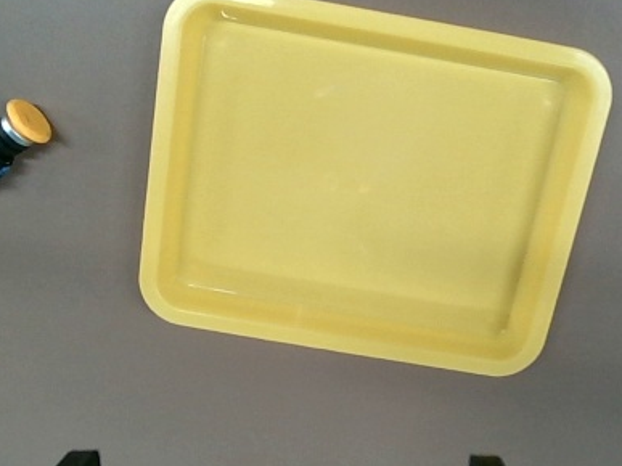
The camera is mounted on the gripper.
Can you confirm whether the yellow tray @ <367, 182> is wider than 7.1 inches? Answer: yes
Keeping the camera still, which direction would the yellow-capped button @ <28, 119> have to move to be centred left-to-right in the image? Answer left or right. Answer: right
the move from the yellow tray @ <367, 182> to the yellow-capped button @ <28, 119> in camera left/right, up/down, forward/back? No need to be exact. Answer: left: 10 inches, up: 2 inches, back: 1 inch
